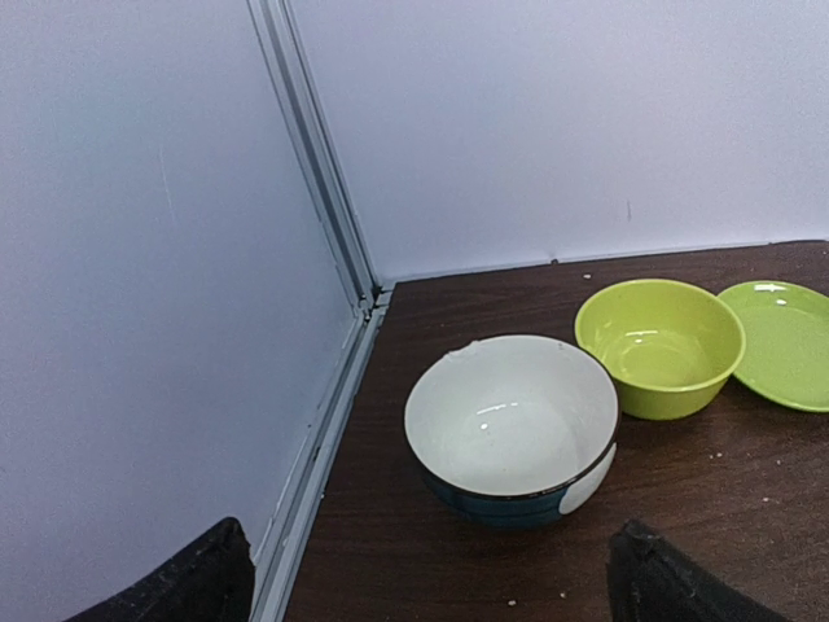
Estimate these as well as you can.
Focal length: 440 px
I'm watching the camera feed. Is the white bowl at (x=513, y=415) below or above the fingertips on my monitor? above
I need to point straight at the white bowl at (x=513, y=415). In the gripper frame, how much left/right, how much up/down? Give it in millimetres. right 51; down 68
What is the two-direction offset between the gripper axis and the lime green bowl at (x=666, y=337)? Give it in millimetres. right 175; down 41
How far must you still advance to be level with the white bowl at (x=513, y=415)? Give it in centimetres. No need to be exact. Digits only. 15
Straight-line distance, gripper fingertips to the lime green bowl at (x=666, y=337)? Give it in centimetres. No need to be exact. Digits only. 27
